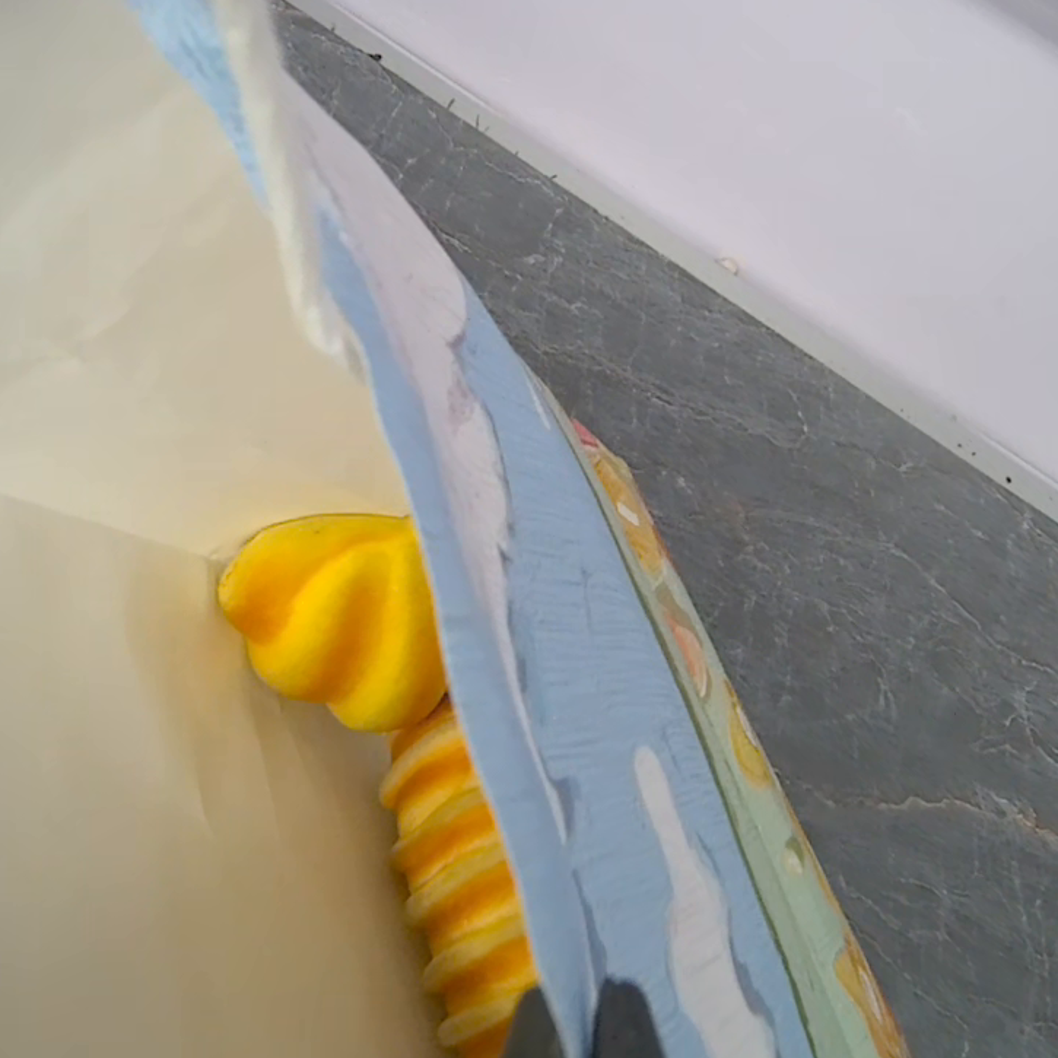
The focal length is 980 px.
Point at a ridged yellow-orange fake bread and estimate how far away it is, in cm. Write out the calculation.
Position in the image: (327, 585)
Edges: (306, 518), (354, 727)
Size in the image = sqrt((354 - 306)^2 + (727 - 518)^2) = 214 px
True size: about 5.8 cm
Distance = focal length * true size / size in the image = 980 * 5.8 / 214 = 26.6 cm
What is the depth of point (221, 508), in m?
0.280
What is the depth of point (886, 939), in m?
0.369
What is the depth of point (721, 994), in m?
0.103
